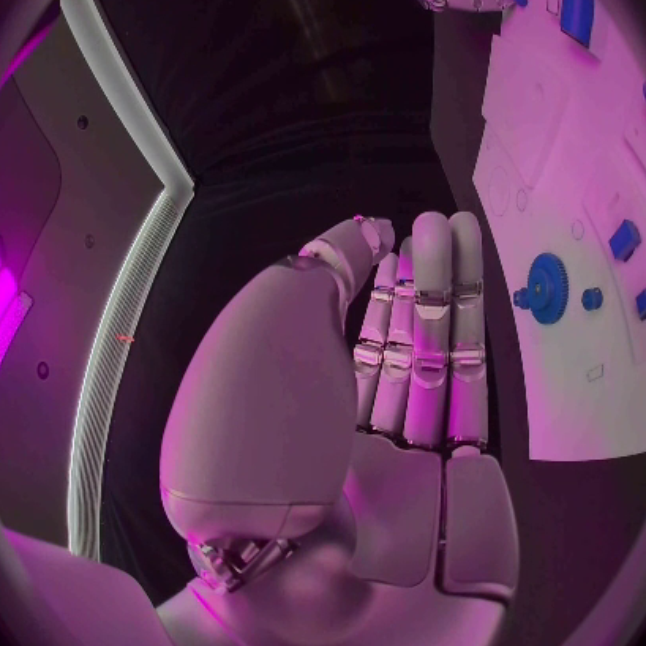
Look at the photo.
i need the depth for the spot at pixel 206,131 -> around 126.4 centimeters
What's nearer the camera in this picture, the spot at pixel 324,136 or the spot at pixel 446,100? -> the spot at pixel 446,100
Can you tell how far the spot at pixel 187,158 is from the camera? -> around 149.0 centimeters
What distance is the spot at pixel 283,232 from the camera at? -> around 100.5 centimeters
